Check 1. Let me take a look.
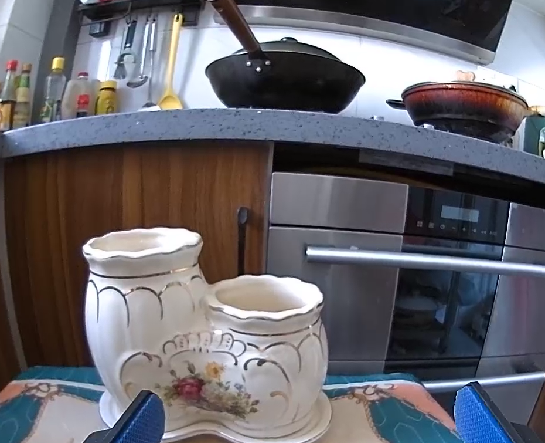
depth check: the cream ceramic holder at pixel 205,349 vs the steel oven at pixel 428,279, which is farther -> The steel oven
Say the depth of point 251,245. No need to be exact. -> Roughly 0.51 m
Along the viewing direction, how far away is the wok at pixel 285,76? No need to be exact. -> Roughly 0.67 m
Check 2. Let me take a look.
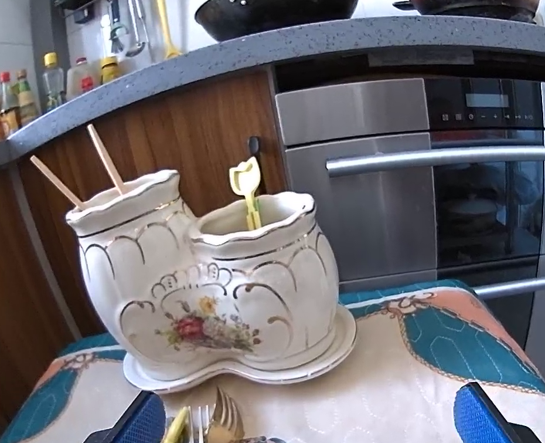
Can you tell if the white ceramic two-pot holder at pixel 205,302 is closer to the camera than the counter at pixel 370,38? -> Yep
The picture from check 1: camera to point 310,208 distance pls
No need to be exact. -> Roughly 0.51 m
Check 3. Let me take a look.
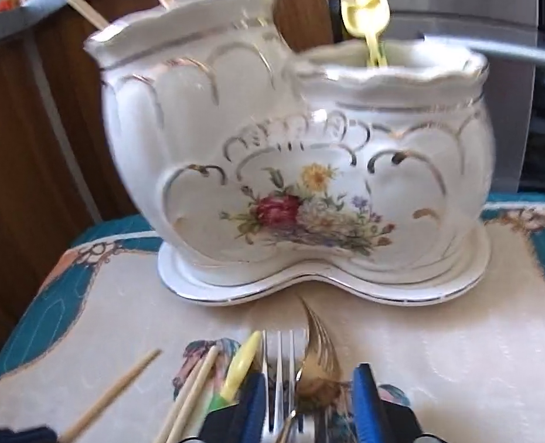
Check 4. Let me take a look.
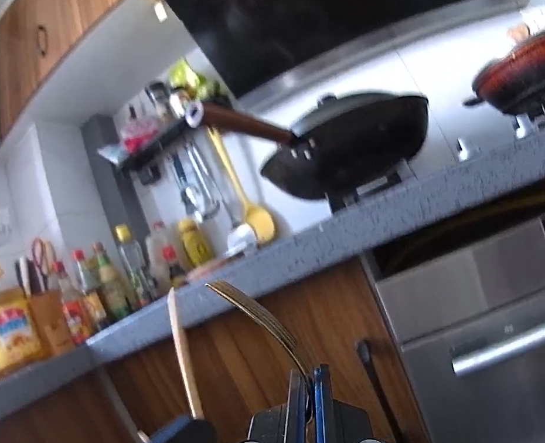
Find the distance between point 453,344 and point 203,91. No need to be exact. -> Roughly 0.89 m
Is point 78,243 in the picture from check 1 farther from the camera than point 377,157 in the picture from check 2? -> Yep
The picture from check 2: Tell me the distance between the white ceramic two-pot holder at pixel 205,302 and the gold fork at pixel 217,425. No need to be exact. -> Roughly 0.07 m
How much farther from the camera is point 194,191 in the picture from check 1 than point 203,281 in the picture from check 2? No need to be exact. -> 0.30 m
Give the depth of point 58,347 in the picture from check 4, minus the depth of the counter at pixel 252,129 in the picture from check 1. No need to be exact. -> 0.35 m
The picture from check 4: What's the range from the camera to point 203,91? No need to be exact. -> Roughly 0.96 m
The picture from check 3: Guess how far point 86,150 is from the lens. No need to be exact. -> Roughly 0.53 m
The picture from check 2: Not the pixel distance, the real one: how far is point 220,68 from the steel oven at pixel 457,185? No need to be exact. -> Roughly 0.36 m
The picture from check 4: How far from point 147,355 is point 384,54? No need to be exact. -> Roughly 0.91 m
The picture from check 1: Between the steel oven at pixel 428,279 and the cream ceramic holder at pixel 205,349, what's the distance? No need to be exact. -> Roughly 0.42 m
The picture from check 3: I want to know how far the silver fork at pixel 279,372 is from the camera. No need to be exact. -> Roughly 0.14 m
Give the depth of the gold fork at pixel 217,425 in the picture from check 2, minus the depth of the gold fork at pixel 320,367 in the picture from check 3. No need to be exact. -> 0.05 m
